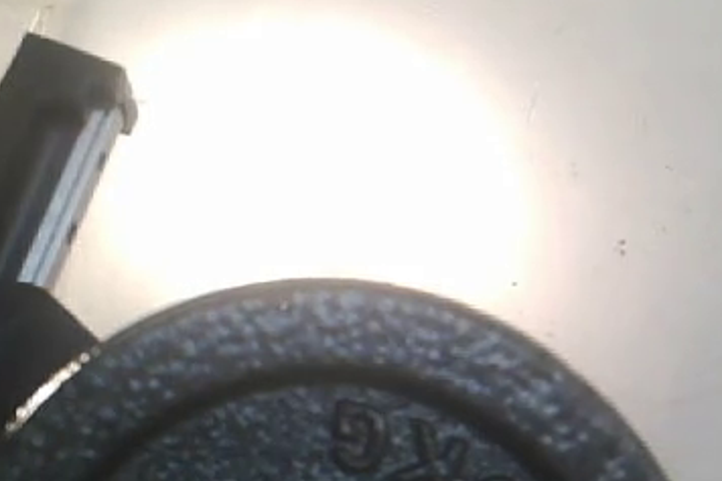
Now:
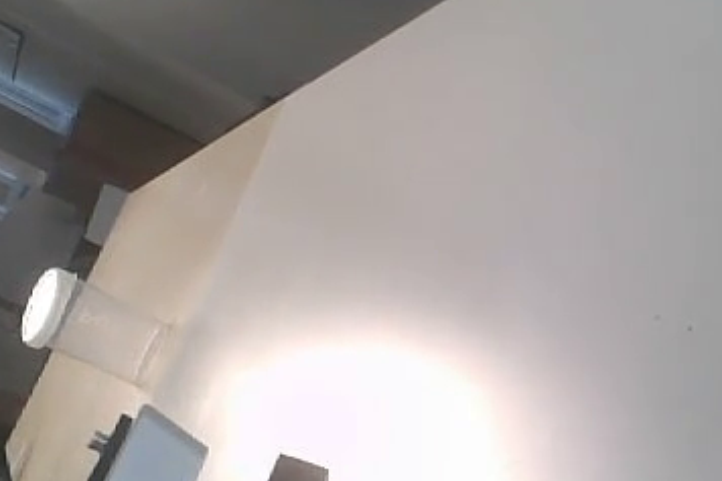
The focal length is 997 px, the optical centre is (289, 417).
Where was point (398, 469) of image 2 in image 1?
[406, 82]
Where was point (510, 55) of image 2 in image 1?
out of view
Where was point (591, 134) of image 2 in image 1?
out of view
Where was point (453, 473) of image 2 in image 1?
[506, 62]
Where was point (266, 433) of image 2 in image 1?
[195, 88]
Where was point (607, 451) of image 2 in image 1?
out of view
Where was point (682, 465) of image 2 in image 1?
out of view
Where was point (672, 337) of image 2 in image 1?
out of view
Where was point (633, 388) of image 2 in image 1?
out of view
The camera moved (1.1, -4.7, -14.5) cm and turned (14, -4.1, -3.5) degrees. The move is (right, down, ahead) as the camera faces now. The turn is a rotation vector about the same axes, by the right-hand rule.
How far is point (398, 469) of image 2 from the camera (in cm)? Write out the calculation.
Same point in image 1: (406, 82)
Lens distortion: small
With the camera's turn undone = (406, 82) rotated by (-14, 4.1, 3.5) degrees = (484, 344)
Parallax in y = 344 − 469 = -125 px
Pixels from centre = 344 − 417 = -73 px
Depth = (focal length × move down − pixels from centre × move ahead) ÷ parallax = (997 × (-4.7) − (-73) × (-14.5)) ÷ (-125) = (-4685.9 − 1058.5) ÷ (-125) = -5744.4 ÷ (-125) = 46.0 cm
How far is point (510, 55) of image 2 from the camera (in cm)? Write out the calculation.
Same point in image 1: out of view, so can't triangulate
Depth ≈ 52.4 cm
